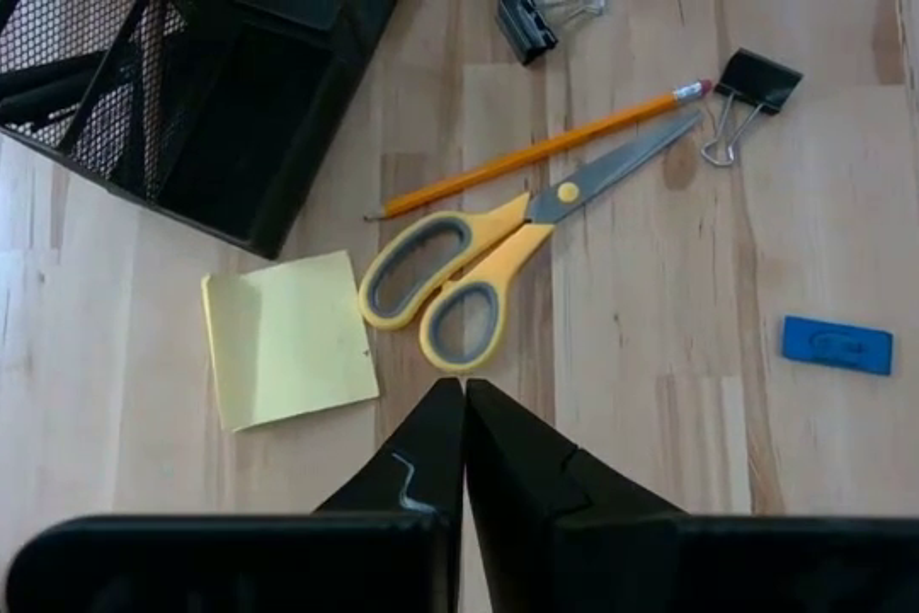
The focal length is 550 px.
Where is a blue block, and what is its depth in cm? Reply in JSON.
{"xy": [836, 343], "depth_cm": 25.1}
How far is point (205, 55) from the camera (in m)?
0.261
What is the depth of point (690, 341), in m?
0.262
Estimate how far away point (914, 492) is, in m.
0.243
